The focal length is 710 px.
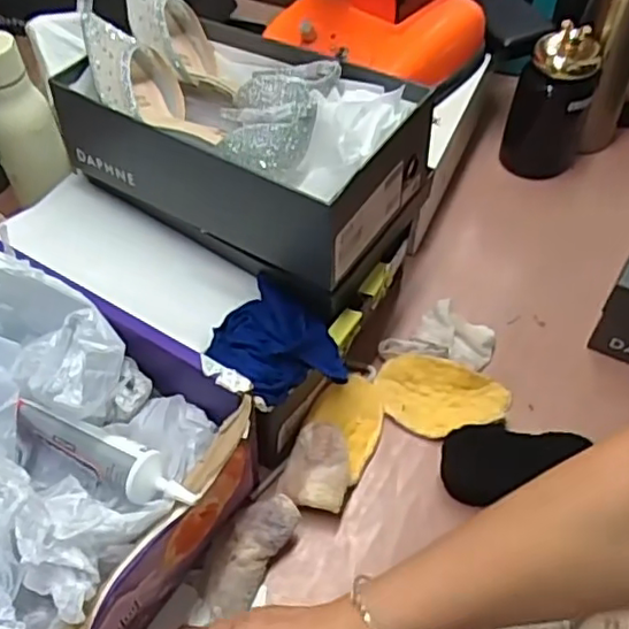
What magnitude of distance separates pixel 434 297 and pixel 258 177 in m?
0.294

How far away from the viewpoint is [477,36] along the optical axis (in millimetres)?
783

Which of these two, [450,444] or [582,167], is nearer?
[450,444]

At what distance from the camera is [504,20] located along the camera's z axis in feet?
2.866

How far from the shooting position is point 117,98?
0.571 m

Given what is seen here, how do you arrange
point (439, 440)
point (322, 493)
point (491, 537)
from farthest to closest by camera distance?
point (439, 440)
point (322, 493)
point (491, 537)

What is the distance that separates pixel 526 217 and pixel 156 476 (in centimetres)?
56.4

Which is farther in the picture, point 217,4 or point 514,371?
point 217,4

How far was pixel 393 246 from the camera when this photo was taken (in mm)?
647

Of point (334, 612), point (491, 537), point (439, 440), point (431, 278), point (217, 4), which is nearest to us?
point (491, 537)

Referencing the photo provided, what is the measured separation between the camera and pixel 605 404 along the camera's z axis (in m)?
0.678

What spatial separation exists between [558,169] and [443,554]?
1.870 feet

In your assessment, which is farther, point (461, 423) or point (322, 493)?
point (461, 423)

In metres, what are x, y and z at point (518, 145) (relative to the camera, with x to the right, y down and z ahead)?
(0.227, -0.191, 0.845)

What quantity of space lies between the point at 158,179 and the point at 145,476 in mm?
259

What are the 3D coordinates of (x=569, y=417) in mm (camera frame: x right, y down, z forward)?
(226, 94, 667)

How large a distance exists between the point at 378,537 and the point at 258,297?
0.227m

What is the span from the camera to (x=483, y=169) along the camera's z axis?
0.892 metres

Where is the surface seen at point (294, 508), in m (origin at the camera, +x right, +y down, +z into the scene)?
(-0.017, 0.156, 0.570)

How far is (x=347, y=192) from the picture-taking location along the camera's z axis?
20.26 inches

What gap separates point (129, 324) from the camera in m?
0.537

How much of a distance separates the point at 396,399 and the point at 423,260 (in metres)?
0.189

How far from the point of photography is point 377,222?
58.0cm
